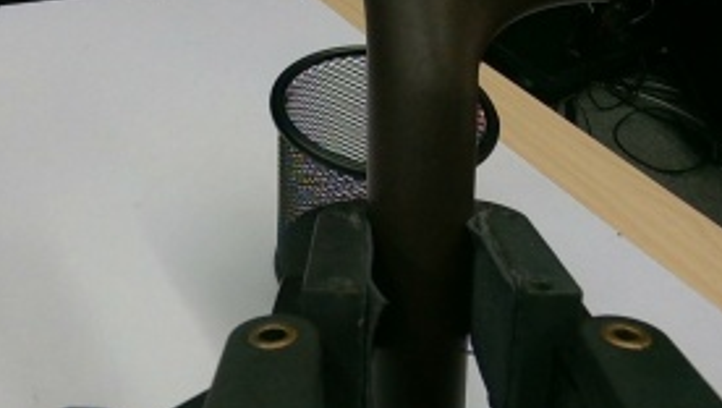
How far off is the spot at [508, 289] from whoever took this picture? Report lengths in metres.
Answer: 0.073 metres
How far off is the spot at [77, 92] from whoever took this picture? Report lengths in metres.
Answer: 0.368 metres
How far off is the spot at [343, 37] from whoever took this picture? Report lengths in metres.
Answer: 0.472 metres
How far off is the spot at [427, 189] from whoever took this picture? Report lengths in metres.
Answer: 0.081 metres
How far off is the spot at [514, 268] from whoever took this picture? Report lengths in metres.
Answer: 0.075 metres
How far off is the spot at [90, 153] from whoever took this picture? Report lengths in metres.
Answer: 0.328 metres
